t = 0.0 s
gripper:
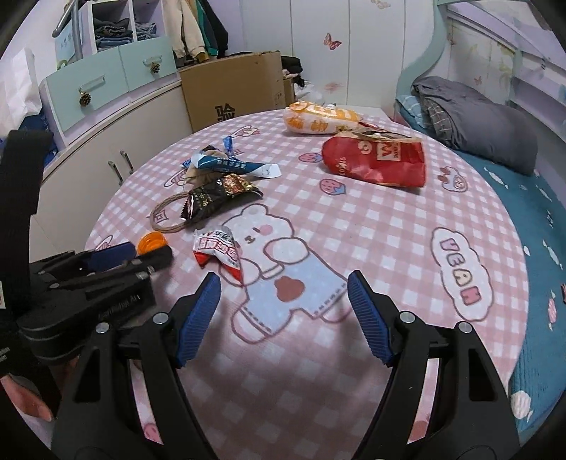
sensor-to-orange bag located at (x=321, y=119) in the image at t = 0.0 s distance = 29.6 centimetres
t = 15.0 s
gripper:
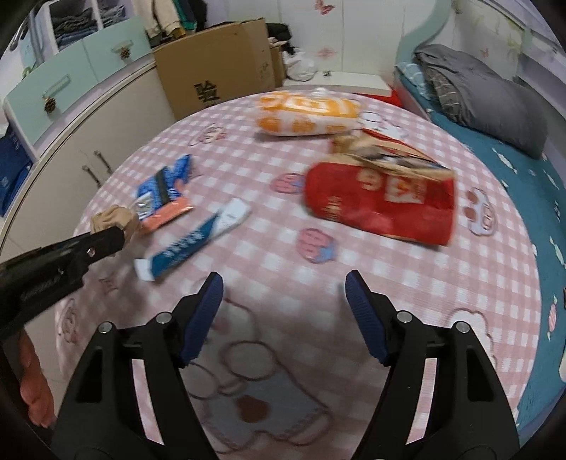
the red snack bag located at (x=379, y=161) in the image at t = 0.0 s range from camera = 22.2 centimetres
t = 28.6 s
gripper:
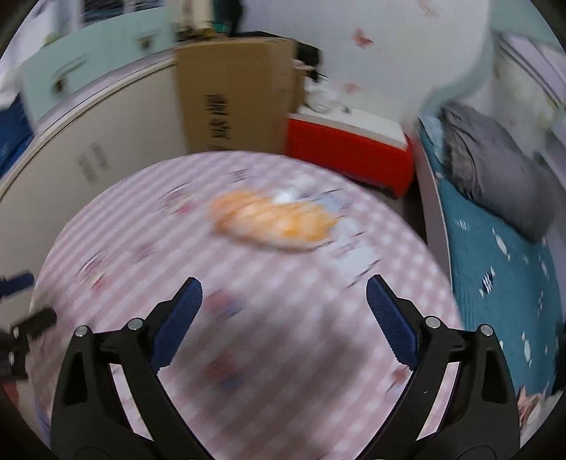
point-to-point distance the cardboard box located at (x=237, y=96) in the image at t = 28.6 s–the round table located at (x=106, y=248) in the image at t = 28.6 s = 74.3 centimetres
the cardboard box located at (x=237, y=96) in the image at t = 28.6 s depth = 73.8 centimetres
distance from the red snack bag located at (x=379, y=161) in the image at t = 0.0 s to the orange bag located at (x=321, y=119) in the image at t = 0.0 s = 12.3 centimetres
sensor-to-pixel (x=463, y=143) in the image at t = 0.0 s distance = 78.0 centimetres
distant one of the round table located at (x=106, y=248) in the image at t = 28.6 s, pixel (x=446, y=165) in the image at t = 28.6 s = pixel (x=446, y=165) in the image at t = 28.6 s
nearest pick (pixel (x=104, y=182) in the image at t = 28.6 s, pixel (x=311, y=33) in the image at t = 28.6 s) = pixel (x=104, y=182) in the image at t = 28.6 s
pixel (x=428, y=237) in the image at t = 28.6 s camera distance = 78.4 centimetres
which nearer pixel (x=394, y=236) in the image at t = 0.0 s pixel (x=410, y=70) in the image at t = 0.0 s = pixel (x=394, y=236) in the image at t = 0.0 s
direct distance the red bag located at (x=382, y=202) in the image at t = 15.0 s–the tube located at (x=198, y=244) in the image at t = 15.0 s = 14.2 centimetres
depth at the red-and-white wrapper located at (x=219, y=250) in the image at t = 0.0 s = 16.0 centimetres
